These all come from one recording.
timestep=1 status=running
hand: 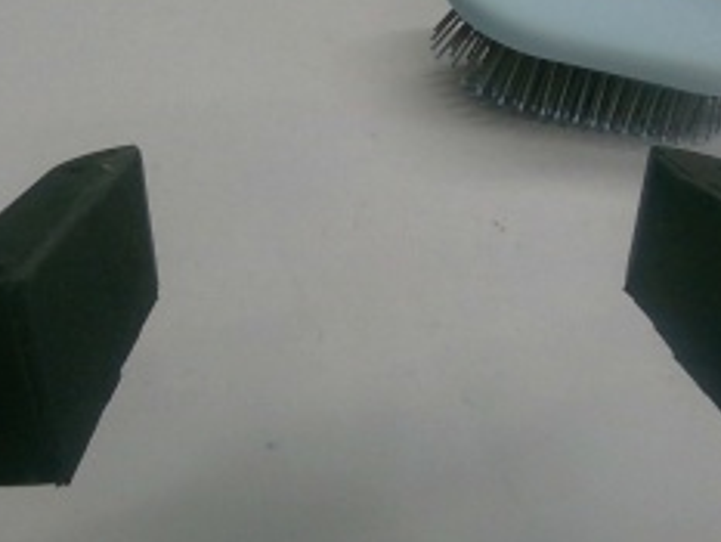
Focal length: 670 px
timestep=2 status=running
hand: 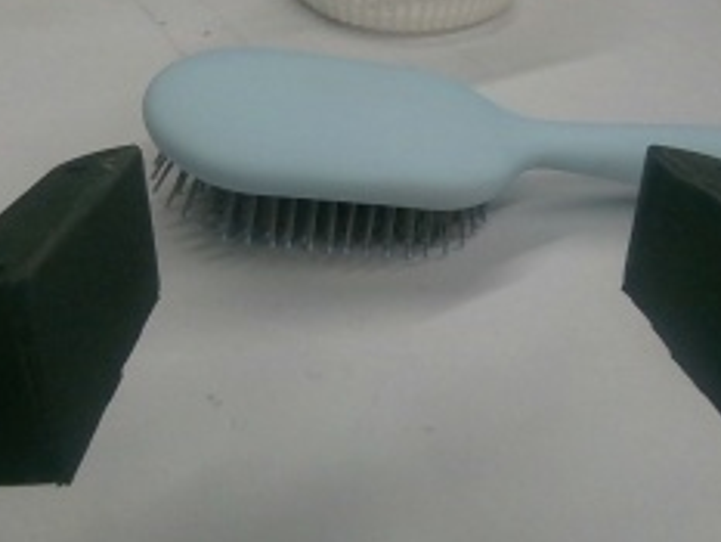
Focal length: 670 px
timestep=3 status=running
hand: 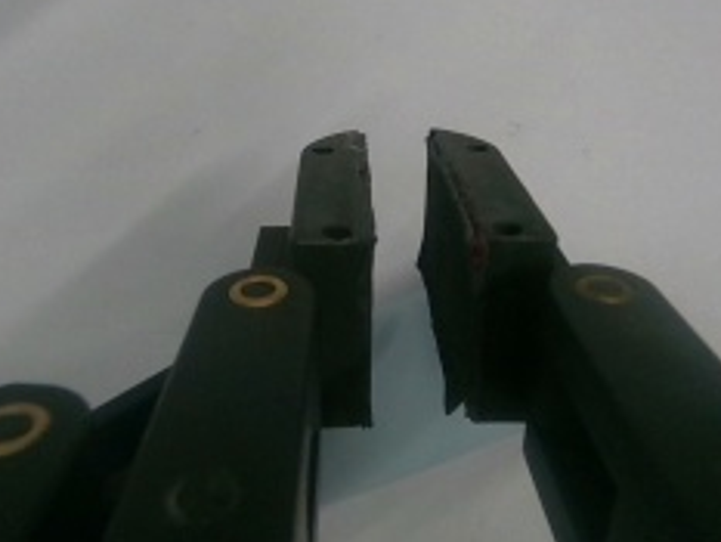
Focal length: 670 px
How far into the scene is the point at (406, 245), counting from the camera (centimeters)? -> 13.8 centimetres.
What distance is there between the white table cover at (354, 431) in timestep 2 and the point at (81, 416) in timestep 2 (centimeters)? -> 10.2 centimetres.
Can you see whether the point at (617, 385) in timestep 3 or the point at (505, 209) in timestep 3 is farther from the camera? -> The point at (505, 209) in timestep 3.
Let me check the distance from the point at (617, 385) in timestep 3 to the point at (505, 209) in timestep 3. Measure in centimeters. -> 3.2 centimetres.
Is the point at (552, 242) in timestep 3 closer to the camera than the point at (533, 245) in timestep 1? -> Yes.
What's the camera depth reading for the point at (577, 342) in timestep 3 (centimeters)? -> 7.2 centimetres.
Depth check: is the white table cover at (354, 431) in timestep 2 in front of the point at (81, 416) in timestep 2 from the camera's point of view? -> No.
